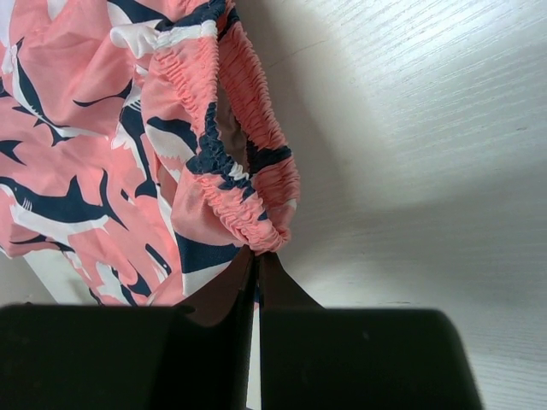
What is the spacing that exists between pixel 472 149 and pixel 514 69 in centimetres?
2.8

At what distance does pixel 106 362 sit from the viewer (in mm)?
29

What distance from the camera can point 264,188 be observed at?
0.473ft

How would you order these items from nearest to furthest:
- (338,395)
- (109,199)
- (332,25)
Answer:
(338,395)
(332,25)
(109,199)

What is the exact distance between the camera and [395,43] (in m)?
0.117

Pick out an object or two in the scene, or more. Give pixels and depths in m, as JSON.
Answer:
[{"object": "gathered elastic waistband", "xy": [244, 205], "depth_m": 0.131}]

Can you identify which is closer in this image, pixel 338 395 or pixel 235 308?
pixel 338 395

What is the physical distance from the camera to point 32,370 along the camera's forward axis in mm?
29

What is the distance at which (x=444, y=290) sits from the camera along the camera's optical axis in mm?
154

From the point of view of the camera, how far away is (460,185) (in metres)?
0.128

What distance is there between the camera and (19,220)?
1.087ft

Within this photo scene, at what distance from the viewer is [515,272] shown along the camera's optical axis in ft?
0.434

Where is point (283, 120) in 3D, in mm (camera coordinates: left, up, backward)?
(-3, 43, -158)

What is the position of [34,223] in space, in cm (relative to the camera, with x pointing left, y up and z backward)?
(24.8, -1.3, -33.4)

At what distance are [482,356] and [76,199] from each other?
1.090 ft

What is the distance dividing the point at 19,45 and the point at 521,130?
0.266 meters

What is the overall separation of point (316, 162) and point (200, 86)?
6.3 cm

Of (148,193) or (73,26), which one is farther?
(148,193)
